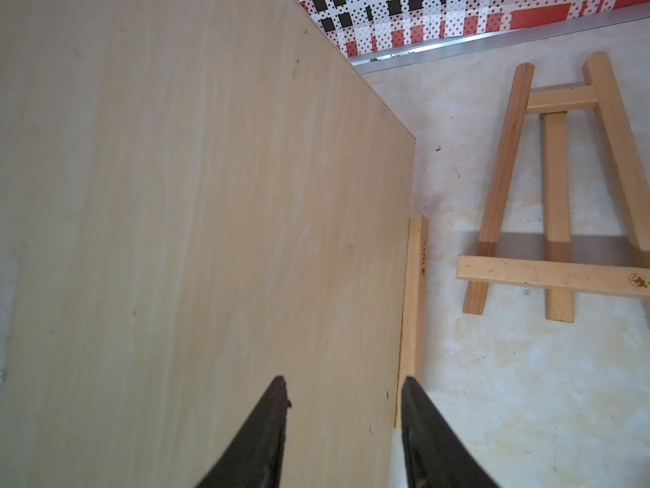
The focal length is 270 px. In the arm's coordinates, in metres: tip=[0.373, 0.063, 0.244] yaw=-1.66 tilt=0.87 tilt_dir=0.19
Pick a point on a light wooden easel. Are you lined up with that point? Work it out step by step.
Light wooden easel: pixel (519, 273)
Where the gripper would land if lowered vertically: (400, 368)
Error right in the picture ~ 0.114 m
Error up in the picture ~ 0.079 m
Picture right, in the arm's axes = (cos(yaw), sin(yaw)) = (cos(-1.66), sin(-1.66)) = (-0.089, -0.996)
Picture up, in the arm's axes = (-sin(yaw), cos(yaw)) = (0.996, -0.089)
Move = error right * picture right + error up * picture up = 0.114 * (-0.089, -0.996) + 0.079 * (0.996, -0.089) = (0.069, -0.121) m
Goal = tip + move = (0.373, 0.063) + (0.069, -0.121) = (0.442, -0.058) m
Distance to move = sqrt(0.069**2 + (-0.121)**2) = 0.139 m
Lined up (within 0.02 m)? 0.139 >= 0.02, so no
